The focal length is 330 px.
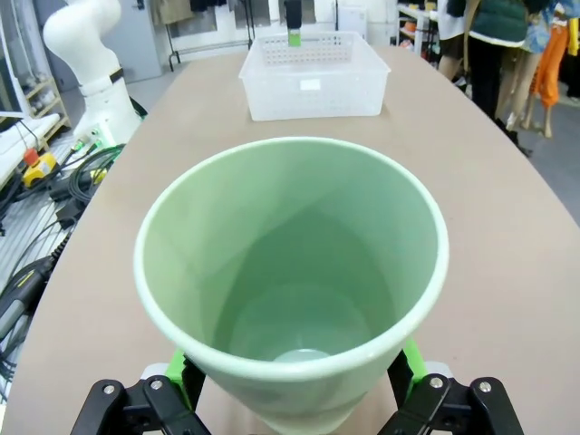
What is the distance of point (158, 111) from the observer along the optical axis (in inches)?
21.16

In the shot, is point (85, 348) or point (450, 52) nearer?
point (85, 348)

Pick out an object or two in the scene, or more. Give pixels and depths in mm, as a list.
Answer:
- basket (313, 91): 432 mm
- cup (294, 272): 161 mm

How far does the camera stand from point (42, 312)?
0.820 feet

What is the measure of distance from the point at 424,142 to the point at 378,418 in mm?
347

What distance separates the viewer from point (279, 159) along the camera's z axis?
0.13 meters

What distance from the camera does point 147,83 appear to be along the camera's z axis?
124.20 inches

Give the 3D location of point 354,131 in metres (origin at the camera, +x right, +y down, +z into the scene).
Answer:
(0.086, -0.132, 0.430)

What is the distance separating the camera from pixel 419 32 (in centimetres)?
223.7

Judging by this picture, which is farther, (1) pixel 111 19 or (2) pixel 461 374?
(1) pixel 111 19

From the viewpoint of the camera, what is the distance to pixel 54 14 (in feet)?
1.43

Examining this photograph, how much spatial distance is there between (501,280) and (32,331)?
43.8 cm

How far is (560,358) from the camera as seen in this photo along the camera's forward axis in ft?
0.61

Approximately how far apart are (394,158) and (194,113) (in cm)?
33.5

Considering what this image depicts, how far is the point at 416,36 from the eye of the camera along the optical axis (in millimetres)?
2298

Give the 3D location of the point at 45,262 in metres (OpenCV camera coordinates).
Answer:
(-0.403, 0.055, 0.431)

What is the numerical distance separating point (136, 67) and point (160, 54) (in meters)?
0.32

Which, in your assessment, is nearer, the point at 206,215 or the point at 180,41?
the point at 206,215
